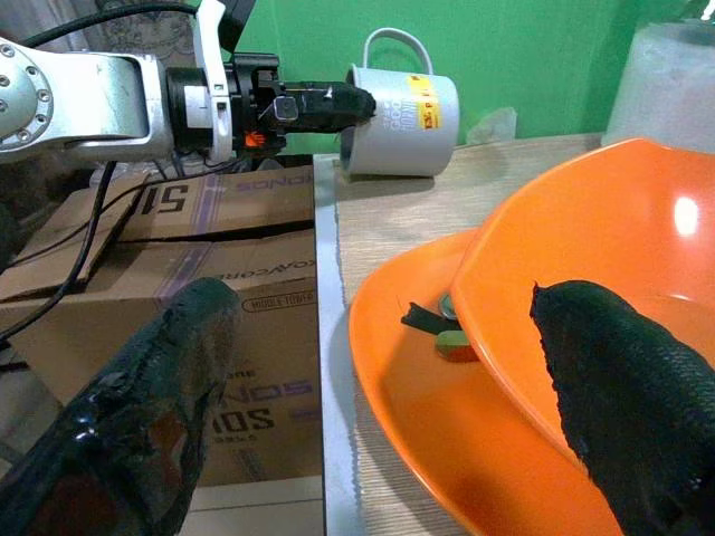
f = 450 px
Input: Determine whether the spot at 225,438 is positioned at a distance of less than 1000 mm from the camera.
Output: Yes
Input: distance from the spot at 117,230 to the spot at 348,507? A rough figure will do. Answer in a sentence.
Output: Between the spot at 117,230 and the spot at 348,507, the distance is 658 mm.
Input: For my depth test, please say which of the spot at 129,199 and the spot at 348,507 is the farther object. Answer in a sentence.
Output: Given the spot at 129,199 and the spot at 348,507, the farther one from the lens is the spot at 129,199.
Input: Where along the depth axis is the spot at 561,332, counting from the camera? A rough figure will do. Answer in a sentence.
Output: Measured from the camera, the spot at 561,332 is 88 mm away.
Input: what's the real distance the spot at 431,414 to the spot at 223,42
A rough figure will do. Answer in a sentence.
Output: Going straight from the spot at 431,414 to the spot at 223,42 covers 251 mm.
Input: How far back is the spot at 117,230 relative to the spot at 223,42, as seen by the camera? A rough figure will do. Answer in a sentence.
Output: Relative to the camera, the spot at 117,230 is deeper than the spot at 223,42 by 418 mm.
